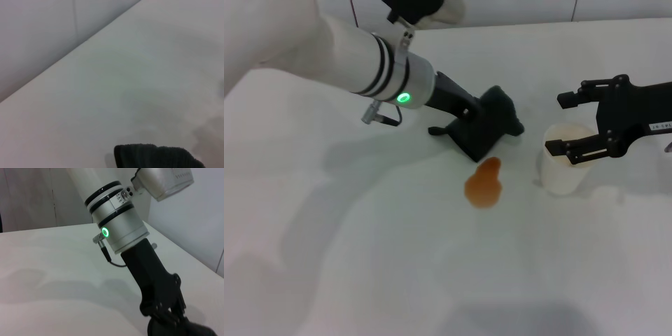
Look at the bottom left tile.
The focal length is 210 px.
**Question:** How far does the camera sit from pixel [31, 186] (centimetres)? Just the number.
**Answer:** 128.8

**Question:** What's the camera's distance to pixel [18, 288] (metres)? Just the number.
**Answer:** 0.448

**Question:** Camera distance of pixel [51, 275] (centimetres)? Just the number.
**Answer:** 49.4

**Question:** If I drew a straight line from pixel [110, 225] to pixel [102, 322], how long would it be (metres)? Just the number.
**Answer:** 0.190

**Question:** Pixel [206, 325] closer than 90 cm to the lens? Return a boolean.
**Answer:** True

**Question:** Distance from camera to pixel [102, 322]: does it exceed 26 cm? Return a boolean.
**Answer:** True

